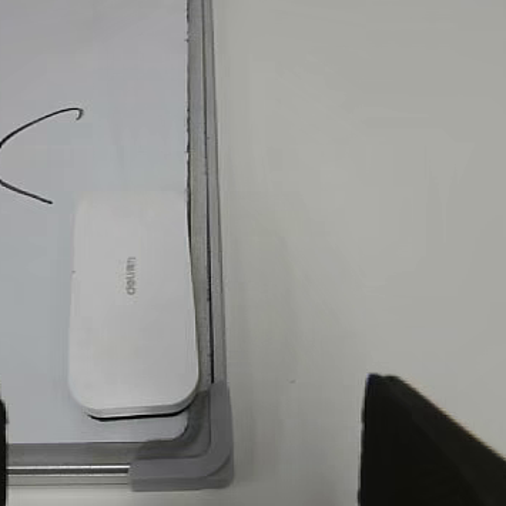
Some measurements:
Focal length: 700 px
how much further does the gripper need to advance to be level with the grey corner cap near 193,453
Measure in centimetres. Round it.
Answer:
16 centimetres.
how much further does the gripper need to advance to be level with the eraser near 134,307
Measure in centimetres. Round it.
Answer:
23 centimetres.
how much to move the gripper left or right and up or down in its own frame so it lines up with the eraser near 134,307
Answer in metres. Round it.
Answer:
Move the gripper 0.02 metres to the left and 0.09 metres down.
